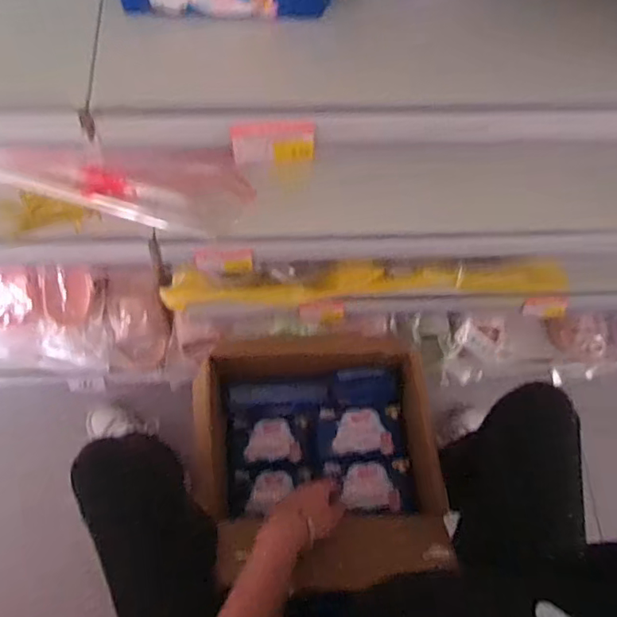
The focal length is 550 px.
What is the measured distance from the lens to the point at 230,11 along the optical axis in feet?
1.573

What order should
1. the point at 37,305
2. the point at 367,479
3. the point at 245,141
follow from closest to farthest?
the point at 245,141
the point at 367,479
the point at 37,305

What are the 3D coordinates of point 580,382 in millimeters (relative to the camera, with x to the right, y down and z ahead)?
(552, 149, 1107)

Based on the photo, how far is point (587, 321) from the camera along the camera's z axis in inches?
42.78

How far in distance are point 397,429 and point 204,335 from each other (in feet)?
1.395

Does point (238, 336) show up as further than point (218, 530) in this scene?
Yes

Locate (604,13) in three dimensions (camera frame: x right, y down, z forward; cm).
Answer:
(31.4, -31.3, 57.9)

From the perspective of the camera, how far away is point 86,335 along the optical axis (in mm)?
1059

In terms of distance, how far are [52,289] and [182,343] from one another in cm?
25.7

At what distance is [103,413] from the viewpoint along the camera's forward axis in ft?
3.677

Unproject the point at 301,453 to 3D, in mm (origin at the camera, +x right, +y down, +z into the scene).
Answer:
(-11, 242, 911)

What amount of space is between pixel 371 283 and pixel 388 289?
0.105 feet

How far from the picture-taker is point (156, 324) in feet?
3.471

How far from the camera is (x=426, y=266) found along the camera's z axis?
850 mm

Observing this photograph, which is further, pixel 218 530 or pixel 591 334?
pixel 591 334

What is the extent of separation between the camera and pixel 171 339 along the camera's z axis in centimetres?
107.5

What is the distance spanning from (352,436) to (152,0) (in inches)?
25.32

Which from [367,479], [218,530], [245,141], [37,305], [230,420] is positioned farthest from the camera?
[37,305]

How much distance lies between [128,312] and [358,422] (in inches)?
19.30

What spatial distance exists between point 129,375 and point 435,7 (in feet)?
2.753

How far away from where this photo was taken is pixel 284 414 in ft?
3.087

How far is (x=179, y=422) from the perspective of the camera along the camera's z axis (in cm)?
105.5
